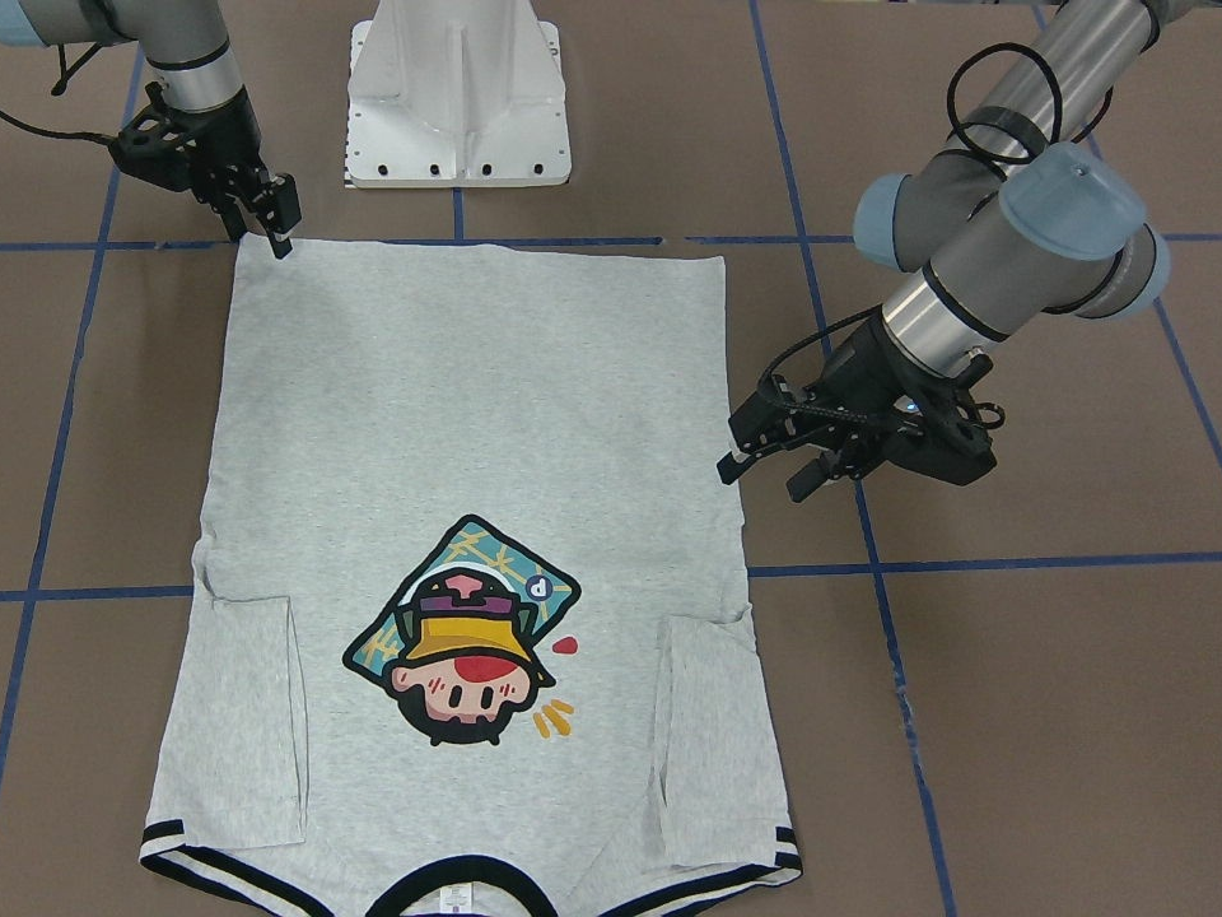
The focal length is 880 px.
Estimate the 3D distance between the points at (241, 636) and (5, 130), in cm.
66.7
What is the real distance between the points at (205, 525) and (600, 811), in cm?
45.0
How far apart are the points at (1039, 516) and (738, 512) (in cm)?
30.8
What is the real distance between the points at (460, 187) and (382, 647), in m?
0.540
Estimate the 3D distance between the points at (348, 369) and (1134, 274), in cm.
68.0
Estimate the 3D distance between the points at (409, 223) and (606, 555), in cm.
45.4
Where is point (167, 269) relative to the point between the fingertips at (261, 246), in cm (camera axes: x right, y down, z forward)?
-10.4, 2.5, 0.0
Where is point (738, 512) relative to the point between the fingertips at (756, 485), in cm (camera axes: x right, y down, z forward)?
1.5, 2.9, 12.3
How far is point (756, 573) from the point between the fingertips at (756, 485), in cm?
13.6
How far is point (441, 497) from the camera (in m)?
0.860
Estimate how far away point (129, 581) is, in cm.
81.8
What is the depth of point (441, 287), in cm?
96.6
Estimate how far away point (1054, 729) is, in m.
0.799
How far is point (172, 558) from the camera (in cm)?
82.9
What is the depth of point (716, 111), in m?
1.109
